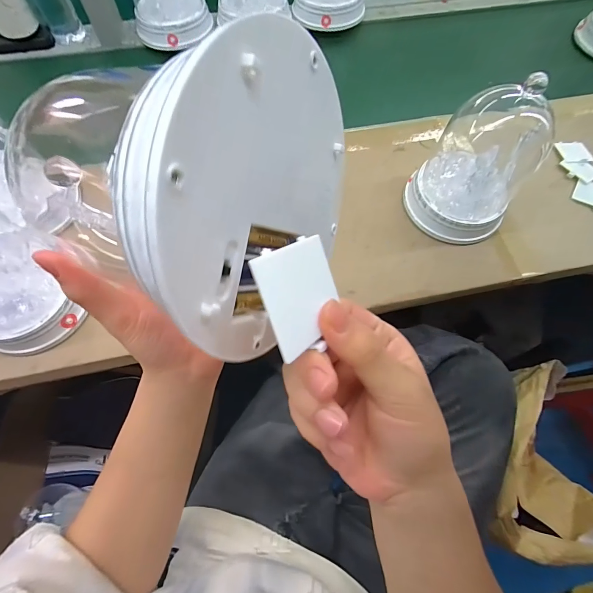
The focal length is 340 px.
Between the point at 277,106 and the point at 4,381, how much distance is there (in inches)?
19.89

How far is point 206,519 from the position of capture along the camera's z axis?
412 mm

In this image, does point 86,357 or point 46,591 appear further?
point 86,357

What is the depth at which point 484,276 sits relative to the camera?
0.50 m

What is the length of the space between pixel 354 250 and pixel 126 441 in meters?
0.38

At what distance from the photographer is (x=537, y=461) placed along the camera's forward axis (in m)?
0.74

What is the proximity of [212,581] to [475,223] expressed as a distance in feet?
1.77

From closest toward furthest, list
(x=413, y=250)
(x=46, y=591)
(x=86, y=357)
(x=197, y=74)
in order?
1. (x=197, y=74)
2. (x=46, y=591)
3. (x=86, y=357)
4. (x=413, y=250)

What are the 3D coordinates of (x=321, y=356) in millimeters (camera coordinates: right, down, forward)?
(12, 29, 163)

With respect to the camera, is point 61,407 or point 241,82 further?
point 61,407

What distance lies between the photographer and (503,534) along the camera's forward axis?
0.48 m

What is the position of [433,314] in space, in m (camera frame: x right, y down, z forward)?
(0.451, 0.058, 1.113)

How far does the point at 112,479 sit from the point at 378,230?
0.46m

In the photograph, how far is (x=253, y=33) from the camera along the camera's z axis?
120 mm

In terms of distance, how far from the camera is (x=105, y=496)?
27.3 centimetres

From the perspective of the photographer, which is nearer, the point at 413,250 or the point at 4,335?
the point at 4,335

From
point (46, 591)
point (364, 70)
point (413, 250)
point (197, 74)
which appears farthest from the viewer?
point (364, 70)

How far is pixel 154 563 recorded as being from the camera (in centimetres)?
29.2

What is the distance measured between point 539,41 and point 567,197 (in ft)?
1.63

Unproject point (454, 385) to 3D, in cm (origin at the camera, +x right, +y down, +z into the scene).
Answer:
(21.1, 11.8, 45.0)

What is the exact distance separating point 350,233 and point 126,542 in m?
0.45

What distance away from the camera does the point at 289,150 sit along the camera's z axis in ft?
0.55

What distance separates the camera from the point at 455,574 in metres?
0.22
